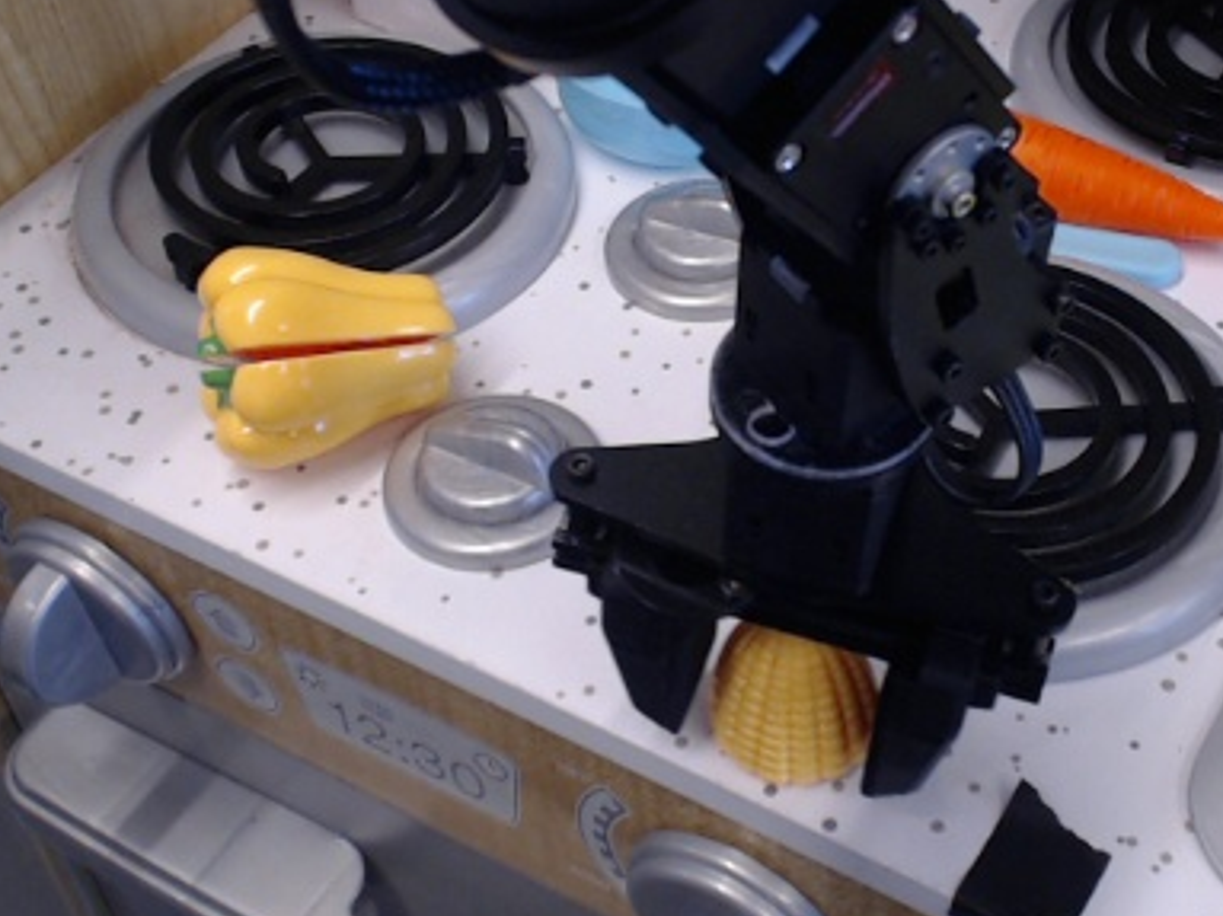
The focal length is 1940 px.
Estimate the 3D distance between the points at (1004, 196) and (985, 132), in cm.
1.1
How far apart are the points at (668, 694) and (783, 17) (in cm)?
19.3
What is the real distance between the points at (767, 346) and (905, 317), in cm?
3.8
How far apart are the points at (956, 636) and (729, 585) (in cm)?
4.6
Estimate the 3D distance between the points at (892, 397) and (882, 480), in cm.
1.5
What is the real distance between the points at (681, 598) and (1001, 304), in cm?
10.8
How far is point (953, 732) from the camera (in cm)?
37.6
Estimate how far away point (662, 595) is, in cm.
37.5
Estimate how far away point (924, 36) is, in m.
0.251
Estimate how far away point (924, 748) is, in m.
0.383
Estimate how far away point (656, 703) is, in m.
0.400
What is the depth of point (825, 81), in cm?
24.6
